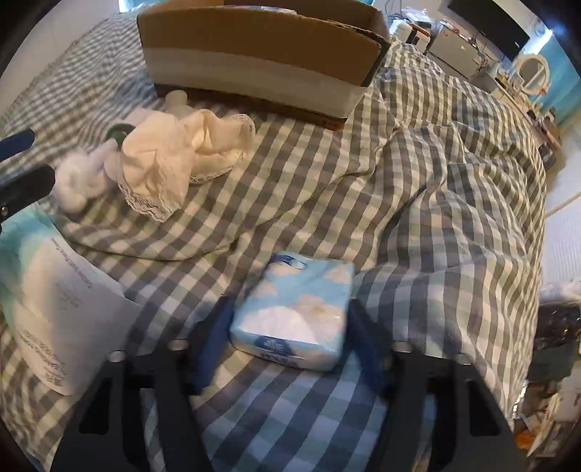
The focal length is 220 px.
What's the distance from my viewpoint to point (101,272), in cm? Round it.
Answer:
9
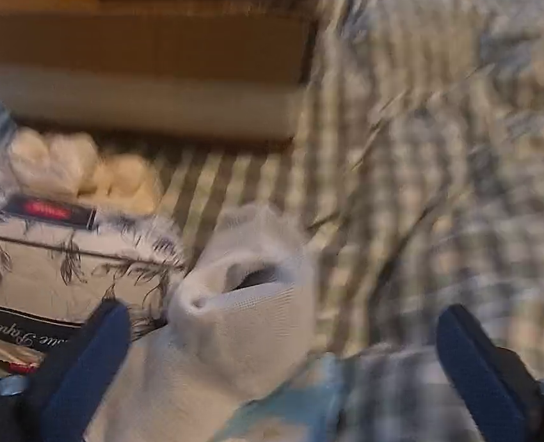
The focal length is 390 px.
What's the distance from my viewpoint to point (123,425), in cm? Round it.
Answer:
12
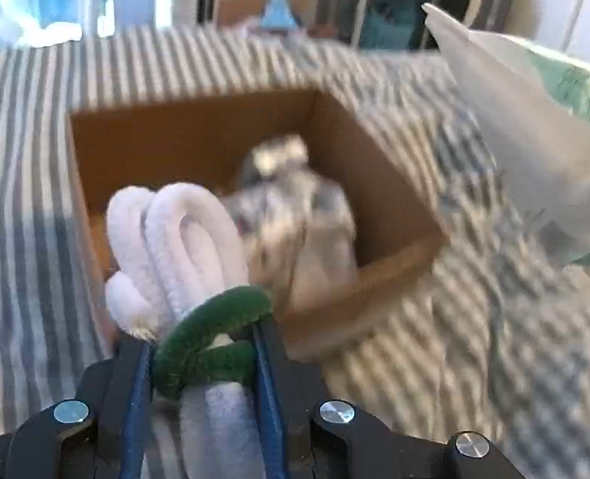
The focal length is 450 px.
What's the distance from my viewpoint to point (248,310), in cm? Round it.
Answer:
11
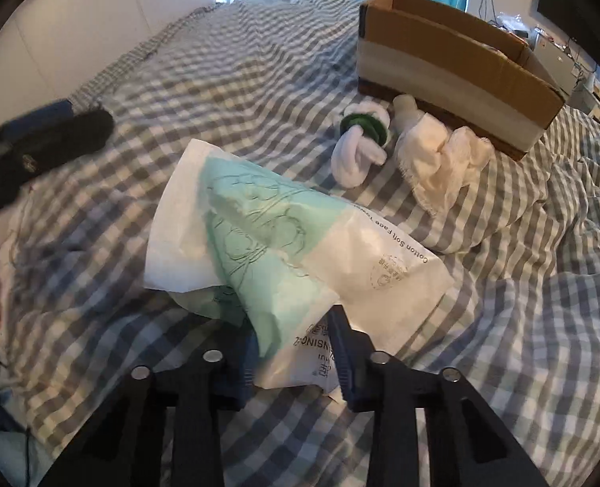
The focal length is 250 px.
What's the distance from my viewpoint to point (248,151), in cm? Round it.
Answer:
21
